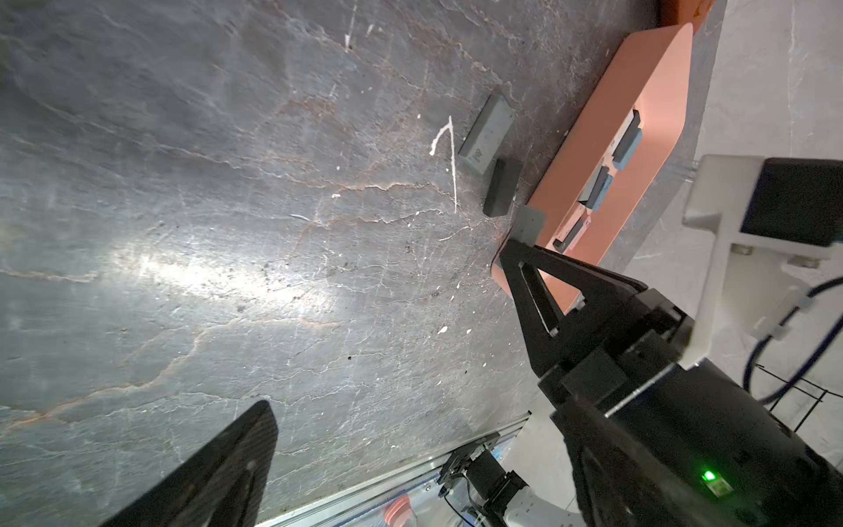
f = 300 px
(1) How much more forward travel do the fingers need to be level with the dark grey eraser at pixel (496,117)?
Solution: 15.2cm
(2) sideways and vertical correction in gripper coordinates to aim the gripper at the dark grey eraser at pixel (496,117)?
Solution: right: 5.1cm, then up: 7.4cm
